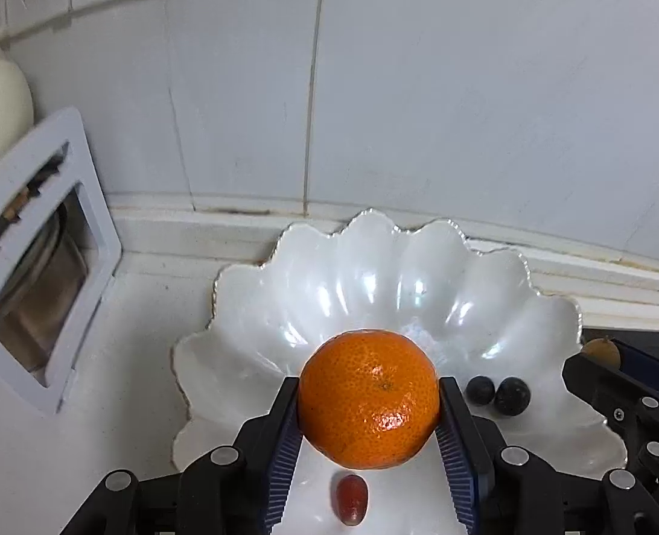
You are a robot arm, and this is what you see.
Q1. For this image, is the surface at (289, 157) less than 40 cm away from the camera? Reply YES or NO.
A1. YES.

Q2. For this image, is the surface at (259, 235) less than 16 cm away from the camera? Reply YES or NO.
A2. NO.

Q3. For this image, is the surface at (624, 366) less than 9 cm away from the camera? Reply YES or NO.
A3. NO.

Q4. For this image, is the surface at (216, 398) less than 46 cm away from the camera? Reply YES or NO.
A4. YES.

Q5. For this image, is the surface at (238, 208) less than 16 cm away from the camera? Reply YES or NO.
A5. NO.

